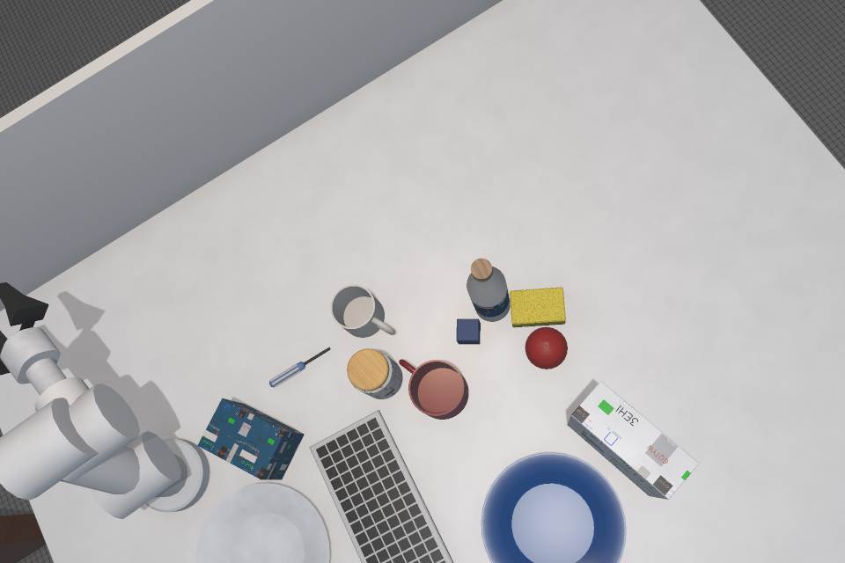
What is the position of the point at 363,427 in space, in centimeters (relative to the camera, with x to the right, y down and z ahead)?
(-9.6, 24.0, 126.0)

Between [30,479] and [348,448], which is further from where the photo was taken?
[348,448]

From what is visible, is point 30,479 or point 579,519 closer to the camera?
point 30,479

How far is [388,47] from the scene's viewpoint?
1.373 metres

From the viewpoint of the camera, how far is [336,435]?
1267 mm

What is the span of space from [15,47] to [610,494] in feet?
7.663

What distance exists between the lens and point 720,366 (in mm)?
1215

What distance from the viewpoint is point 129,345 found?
137.9 cm

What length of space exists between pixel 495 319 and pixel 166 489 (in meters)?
0.590

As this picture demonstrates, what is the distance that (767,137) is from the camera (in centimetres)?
129.4

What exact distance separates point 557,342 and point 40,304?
75.7 cm

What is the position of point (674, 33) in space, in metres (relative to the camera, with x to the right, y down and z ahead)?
(0.447, -0.439, 1.366)

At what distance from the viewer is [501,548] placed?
118.7cm

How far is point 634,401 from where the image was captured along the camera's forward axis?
4.009 feet

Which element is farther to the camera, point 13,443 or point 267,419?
point 267,419

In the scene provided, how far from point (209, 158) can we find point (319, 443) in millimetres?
540

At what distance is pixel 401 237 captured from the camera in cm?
135.0
